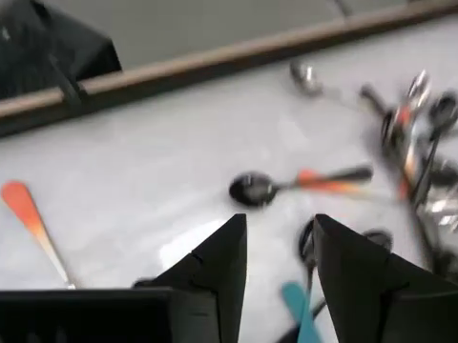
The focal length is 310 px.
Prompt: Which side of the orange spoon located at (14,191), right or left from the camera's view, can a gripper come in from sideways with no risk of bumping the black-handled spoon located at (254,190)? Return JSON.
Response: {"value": "left"}

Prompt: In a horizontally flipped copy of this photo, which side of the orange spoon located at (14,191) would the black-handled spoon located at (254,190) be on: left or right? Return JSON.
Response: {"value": "left"}

